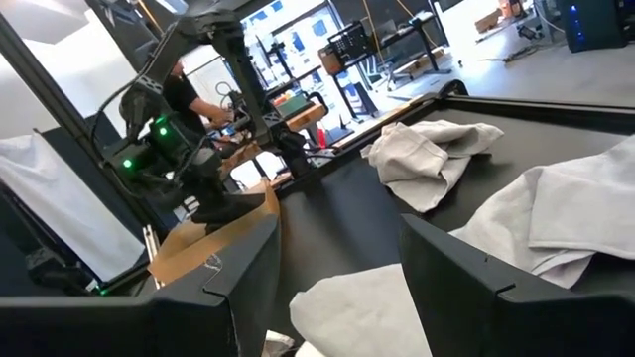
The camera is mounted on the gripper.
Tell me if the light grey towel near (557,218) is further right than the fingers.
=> yep
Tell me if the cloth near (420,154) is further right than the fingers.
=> yep
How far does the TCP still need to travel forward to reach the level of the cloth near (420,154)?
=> ~364mm
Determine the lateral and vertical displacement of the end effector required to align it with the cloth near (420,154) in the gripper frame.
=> 143mm to the right and 84mm down
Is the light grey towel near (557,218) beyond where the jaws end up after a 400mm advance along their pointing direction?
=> nope
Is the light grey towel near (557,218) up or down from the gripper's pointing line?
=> down
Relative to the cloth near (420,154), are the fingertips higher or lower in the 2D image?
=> lower
